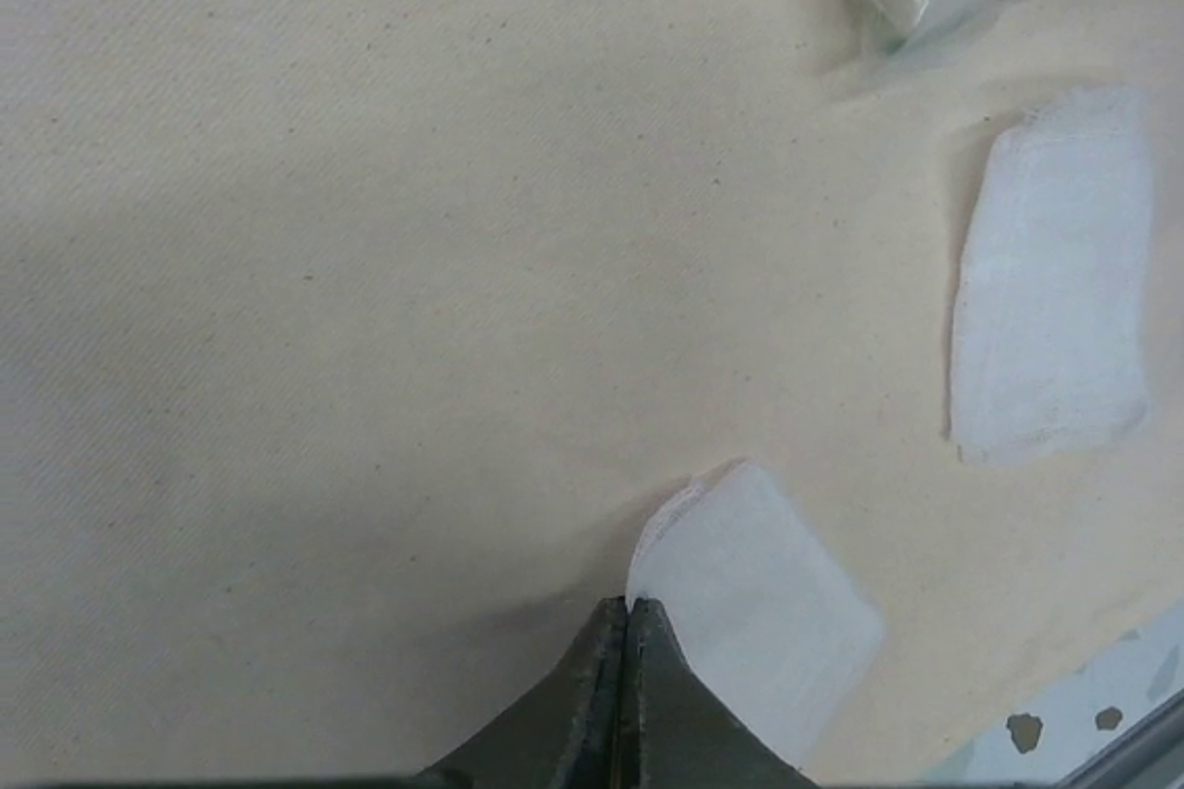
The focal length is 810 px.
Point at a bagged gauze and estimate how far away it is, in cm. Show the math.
Location: (1054, 264)
Endpoints: (1049, 452), (1053, 103)
Span in the image = sqrt((1053 - 1049)**2 + (452 - 103)**2) = 349 px
True span ~ 7.8 cm
Depth = focal length * true span / span in the image = 810 * 7.8 / 349 = 18.1 cm
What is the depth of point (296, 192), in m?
0.111
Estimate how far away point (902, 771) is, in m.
0.210
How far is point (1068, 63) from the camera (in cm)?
16.3
